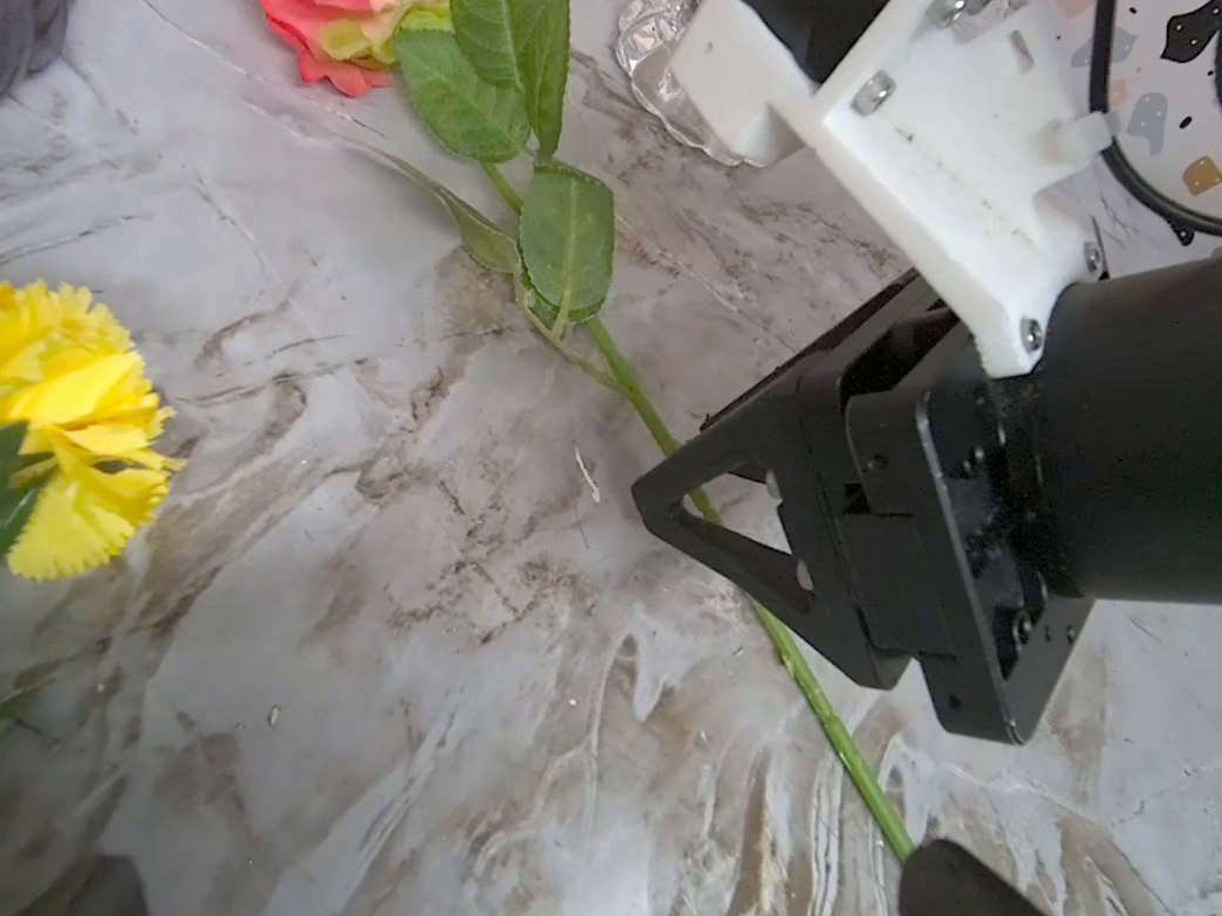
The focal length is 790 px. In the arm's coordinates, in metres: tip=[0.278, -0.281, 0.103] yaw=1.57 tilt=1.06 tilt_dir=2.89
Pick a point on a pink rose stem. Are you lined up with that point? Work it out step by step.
Pink rose stem: at (616, 361)
Where the gripper would land if lowered straight down: (350, 909)
Error right in the picture ≈ 0.069 m
Error up in the picture ≈ 0.146 m
Picture right, in the arm's axes = (cos(yaw), sin(yaw)) = (cos(1.57), sin(1.57)) = (0.001, 1.000)
Picture up, in the arm's axes = (-sin(yaw), cos(yaw)) = (-1.000, 0.001)
Move = error right · picture right + error up · picture up = 0.069 · (0.001, 1.000) + 0.146 · (-1.000, 0.001) = (-0.146, 0.069) m
Target = tip + move = (0.278, -0.281) + (-0.146, 0.069) = (0.132, -0.212) m
Length of the move = √((-0.146)² + 0.069²) = 0.161 m
Lined up (within 0.02 m)? 0.161 ≥ 0.02, so no
